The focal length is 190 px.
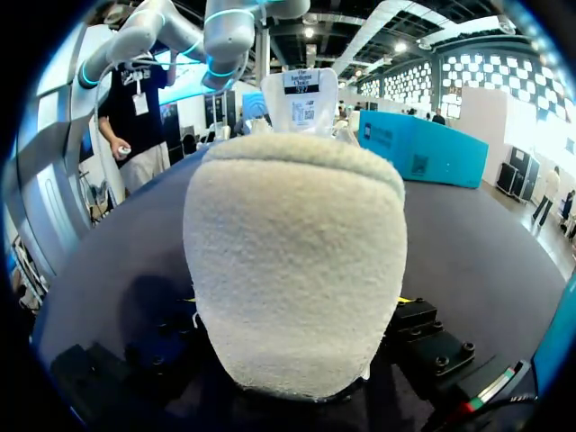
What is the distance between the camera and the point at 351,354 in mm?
52

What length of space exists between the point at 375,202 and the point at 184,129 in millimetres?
3824

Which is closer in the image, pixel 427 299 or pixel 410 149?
pixel 427 299

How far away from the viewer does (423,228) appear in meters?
0.214

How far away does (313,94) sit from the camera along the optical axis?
149mm

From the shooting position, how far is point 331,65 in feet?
17.129

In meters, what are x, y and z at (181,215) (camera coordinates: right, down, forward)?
(-0.177, -0.008, 0.241)

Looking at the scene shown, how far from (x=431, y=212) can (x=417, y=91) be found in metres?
6.833

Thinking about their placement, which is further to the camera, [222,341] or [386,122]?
[386,122]

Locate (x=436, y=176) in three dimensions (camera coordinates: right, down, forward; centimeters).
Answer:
(31.4, -10.3, 35.0)

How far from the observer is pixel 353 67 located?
16.758ft

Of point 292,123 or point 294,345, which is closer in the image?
point 294,345

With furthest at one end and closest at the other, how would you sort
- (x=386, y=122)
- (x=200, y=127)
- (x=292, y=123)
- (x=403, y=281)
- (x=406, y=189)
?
(x=200, y=127) → (x=386, y=122) → (x=406, y=189) → (x=292, y=123) → (x=403, y=281)

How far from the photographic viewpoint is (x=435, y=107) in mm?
3941

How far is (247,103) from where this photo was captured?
8.348 feet

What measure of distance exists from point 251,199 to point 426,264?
19.0 centimetres

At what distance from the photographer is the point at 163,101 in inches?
49.48

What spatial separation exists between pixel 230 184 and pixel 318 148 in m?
0.024

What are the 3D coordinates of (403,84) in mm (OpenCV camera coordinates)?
(3544, -4723, 4529)

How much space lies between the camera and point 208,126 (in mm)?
3628

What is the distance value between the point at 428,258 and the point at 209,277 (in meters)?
0.204

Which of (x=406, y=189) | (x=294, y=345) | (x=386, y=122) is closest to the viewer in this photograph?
(x=294, y=345)

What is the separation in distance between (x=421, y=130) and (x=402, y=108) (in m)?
6.667
